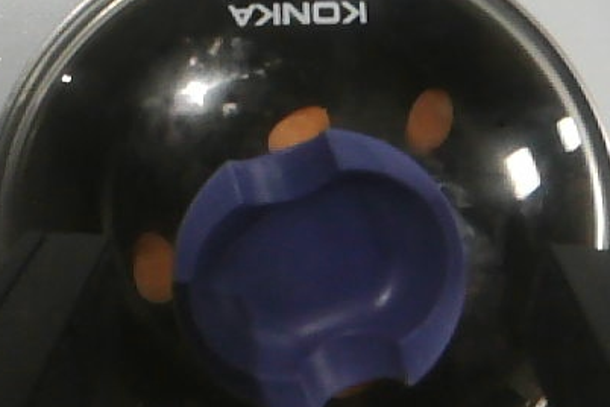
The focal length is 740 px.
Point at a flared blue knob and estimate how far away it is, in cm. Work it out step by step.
Position in the image: (320, 271)
Edges: (181, 322), (462, 224)
Span in the image = sqrt((462 - 181)^2 + (322 - 224)^2) = 298 px
True span ≈ 6.1 cm
Distance from the camera = focal length * true span / span in the image = 740 * 6.1 / 298 = 15.1 cm
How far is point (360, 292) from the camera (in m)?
0.16
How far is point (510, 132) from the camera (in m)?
0.20
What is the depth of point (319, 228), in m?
0.15
